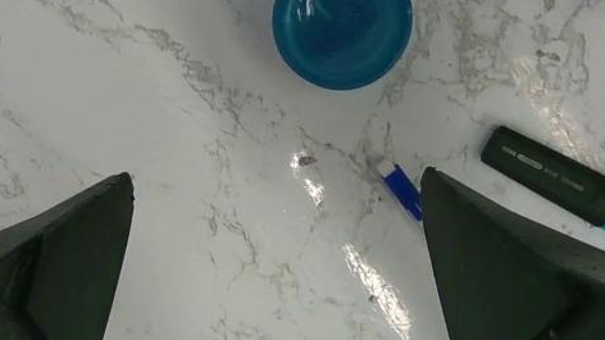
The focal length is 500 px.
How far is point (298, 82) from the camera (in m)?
0.31
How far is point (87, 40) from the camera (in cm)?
32.2
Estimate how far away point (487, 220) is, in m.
0.10
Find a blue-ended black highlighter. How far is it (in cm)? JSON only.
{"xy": [599, 199], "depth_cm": 27.1}
